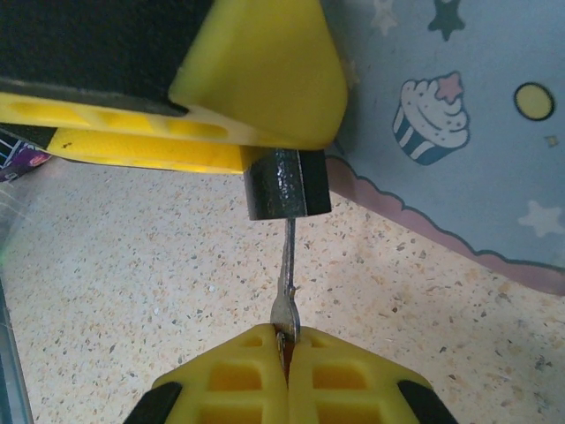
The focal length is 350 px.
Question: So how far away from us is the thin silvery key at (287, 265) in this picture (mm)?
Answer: Looks like 91 mm.

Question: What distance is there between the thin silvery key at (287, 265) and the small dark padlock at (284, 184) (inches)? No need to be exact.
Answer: 1 in or so.

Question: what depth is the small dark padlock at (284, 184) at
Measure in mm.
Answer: About 78 mm.

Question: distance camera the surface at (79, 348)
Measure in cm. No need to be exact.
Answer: Looks like 22 cm.

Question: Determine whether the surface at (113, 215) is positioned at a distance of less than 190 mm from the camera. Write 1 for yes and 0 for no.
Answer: 0

